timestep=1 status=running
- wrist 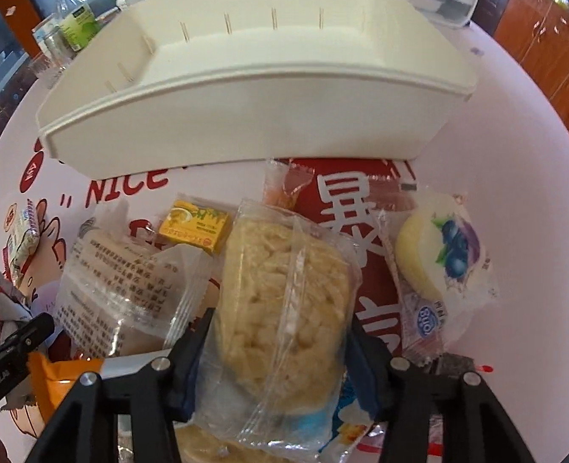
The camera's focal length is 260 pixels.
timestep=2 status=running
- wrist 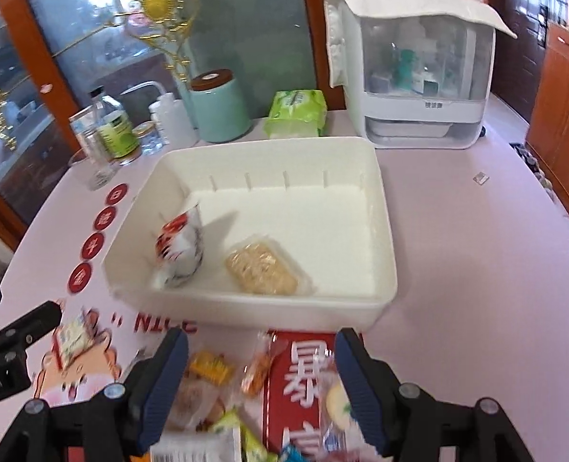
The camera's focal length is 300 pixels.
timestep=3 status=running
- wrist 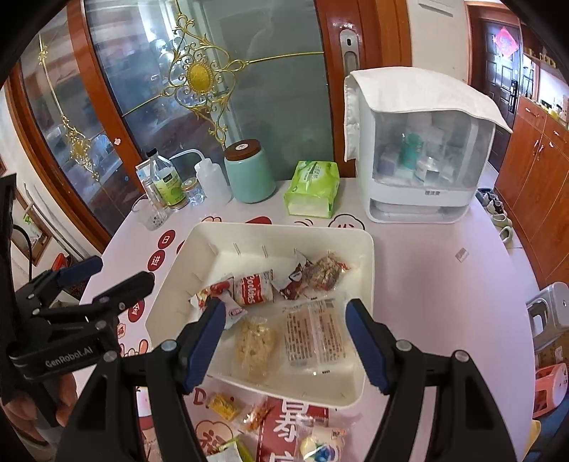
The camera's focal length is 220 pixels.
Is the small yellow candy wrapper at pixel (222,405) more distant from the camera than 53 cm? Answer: No.
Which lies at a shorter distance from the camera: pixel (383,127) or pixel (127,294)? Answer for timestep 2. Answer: Pixel (127,294).
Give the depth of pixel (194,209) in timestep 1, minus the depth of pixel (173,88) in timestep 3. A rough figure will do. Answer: -24 cm.
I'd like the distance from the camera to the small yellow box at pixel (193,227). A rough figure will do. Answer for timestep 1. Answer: ~15 cm.
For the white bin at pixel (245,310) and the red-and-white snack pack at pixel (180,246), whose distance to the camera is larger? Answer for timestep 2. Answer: The red-and-white snack pack.
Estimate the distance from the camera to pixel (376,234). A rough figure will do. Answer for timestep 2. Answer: ~33 cm.
